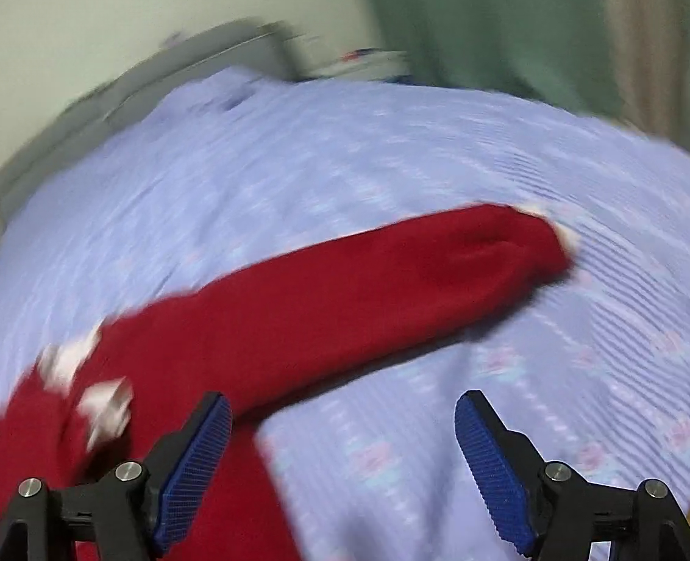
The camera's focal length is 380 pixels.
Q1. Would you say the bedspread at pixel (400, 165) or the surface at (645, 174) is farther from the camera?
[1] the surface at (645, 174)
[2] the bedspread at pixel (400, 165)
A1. [2]

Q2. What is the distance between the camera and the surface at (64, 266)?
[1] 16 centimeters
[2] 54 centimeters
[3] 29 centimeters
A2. [2]

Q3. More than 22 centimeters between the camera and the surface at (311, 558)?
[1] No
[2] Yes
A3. [1]

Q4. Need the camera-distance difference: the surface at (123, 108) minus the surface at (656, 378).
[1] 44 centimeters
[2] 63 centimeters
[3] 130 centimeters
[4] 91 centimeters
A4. [3]

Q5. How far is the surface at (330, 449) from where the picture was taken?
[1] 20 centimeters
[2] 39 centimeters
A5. [1]

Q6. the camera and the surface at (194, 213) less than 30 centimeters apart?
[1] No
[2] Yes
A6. [1]

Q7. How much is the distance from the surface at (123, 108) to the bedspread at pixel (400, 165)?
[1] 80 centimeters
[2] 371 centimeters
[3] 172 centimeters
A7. [3]

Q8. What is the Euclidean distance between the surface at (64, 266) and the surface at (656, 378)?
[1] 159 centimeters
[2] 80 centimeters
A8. [2]

